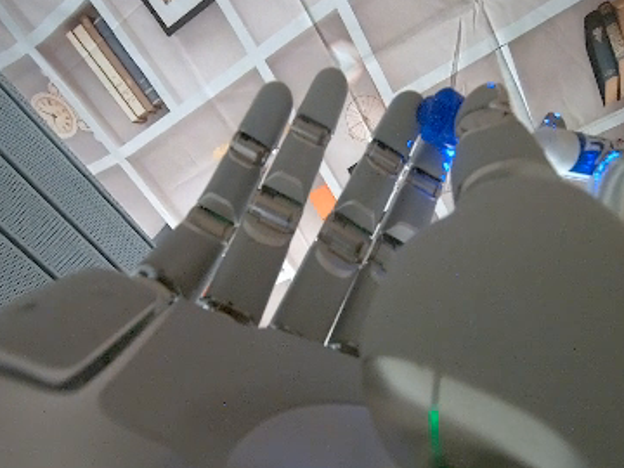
Q: Measure how much further back the spot at pixel (37, 205) is relative to the spot at pixel (139, 18).
A: 75.2 centimetres
Q: Say whether the spot at pixel (214, 94) is located less than 40 centimetres from the camera that shot this. Yes or no?
A: no
Q: So how far away from us is the spot at pixel (56, 273) in this picture?
A: 129.5 centimetres
Q: Would you say the spot at pixel (550, 68) lies more than 30 centimetres from where the camera is? Yes or no?
A: yes
Q: camera to the spot at pixel (156, 99) distance pls
A: 62.9 centimetres
Q: Depth of the spot at pixel (92, 70) from the viewer?
A: 62.4 centimetres
Q: The spot at pixel (550, 68) is how far from the spot at pixel (56, 273)?
A: 144.3 centimetres
